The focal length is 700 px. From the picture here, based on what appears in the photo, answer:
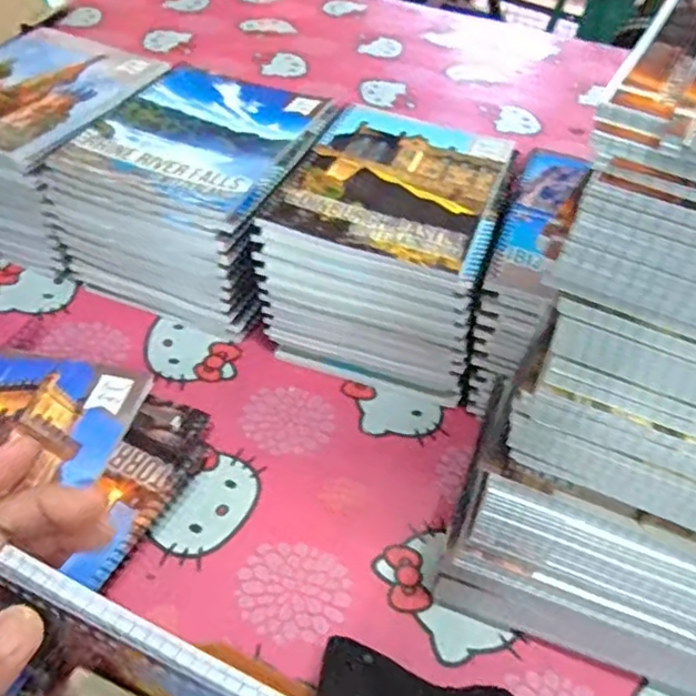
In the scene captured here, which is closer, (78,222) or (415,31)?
(78,222)

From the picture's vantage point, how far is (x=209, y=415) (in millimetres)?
499

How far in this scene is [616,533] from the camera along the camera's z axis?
0.33 metres

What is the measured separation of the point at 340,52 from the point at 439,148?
0.50m

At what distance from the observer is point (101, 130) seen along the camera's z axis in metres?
0.54

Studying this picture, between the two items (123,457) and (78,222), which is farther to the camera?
(78,222)

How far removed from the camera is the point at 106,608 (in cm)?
24.9

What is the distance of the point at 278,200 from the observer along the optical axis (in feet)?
1.63

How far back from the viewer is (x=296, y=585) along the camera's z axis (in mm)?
421

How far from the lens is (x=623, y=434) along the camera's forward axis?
0.931 feet

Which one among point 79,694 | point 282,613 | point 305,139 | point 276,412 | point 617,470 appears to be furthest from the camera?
point 305,139

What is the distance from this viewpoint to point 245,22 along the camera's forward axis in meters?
1.04

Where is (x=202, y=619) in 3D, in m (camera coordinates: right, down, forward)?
(-0.083, 0.156, 0.400)

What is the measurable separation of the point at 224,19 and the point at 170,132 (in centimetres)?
61.0

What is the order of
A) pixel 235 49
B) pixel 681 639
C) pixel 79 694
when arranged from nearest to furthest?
pixel 79 694, pixel 681 639, pixel 235 49

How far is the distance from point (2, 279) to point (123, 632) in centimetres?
43.7

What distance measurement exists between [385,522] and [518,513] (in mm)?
133

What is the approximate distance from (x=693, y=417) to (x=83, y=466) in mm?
343

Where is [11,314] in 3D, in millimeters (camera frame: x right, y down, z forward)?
(-268, -27, 558)

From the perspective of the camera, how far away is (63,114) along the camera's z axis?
560 millimetres

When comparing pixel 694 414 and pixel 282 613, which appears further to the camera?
pixel 282 613

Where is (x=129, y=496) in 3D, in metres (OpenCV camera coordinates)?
(-0.133, 0.091, 0.427)

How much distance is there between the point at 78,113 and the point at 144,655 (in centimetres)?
45.9
